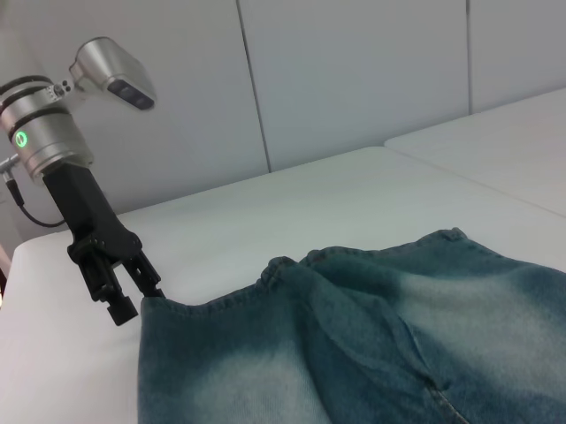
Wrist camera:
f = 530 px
| pale panelled wall visible | Yes |
